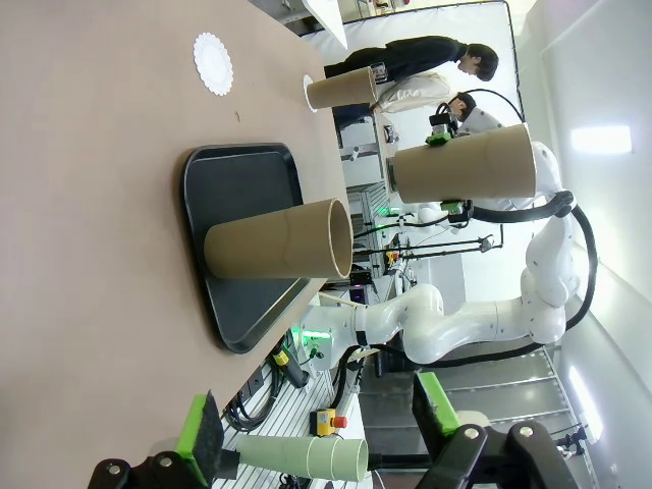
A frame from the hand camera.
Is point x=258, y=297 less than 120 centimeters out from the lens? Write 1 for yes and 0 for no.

1

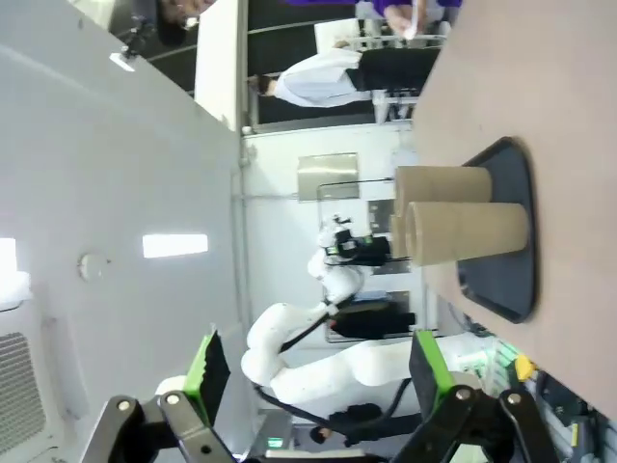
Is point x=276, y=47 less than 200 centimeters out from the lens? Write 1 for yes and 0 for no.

0

